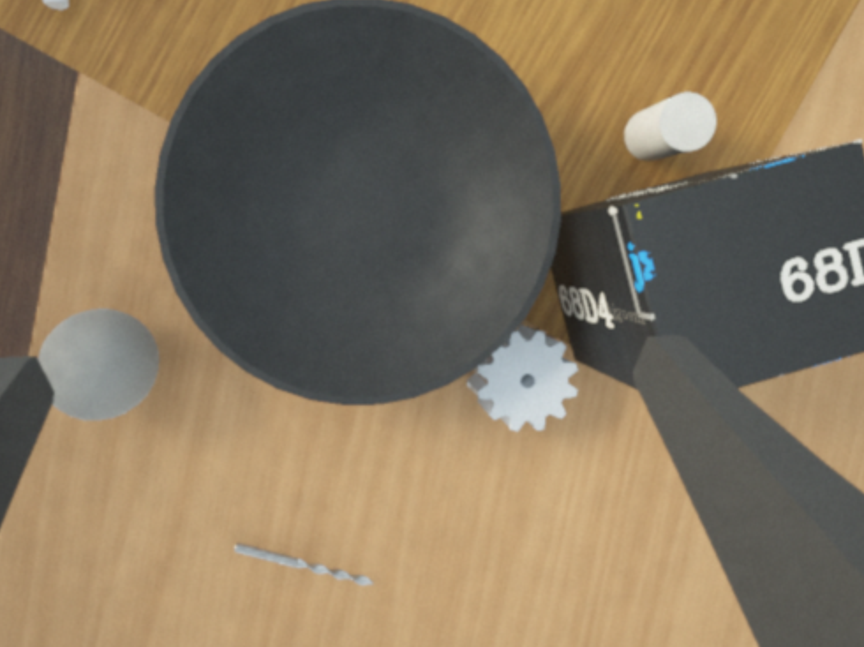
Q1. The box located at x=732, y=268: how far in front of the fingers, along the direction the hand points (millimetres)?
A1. 62 mm

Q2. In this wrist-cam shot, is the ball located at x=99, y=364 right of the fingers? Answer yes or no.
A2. No

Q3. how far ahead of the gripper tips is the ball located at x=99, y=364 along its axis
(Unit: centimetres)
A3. 7.1 cm

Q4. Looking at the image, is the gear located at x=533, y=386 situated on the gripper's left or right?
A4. Right

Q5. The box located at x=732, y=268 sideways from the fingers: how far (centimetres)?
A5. Right 11.8 cm

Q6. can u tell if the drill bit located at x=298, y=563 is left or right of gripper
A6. Left

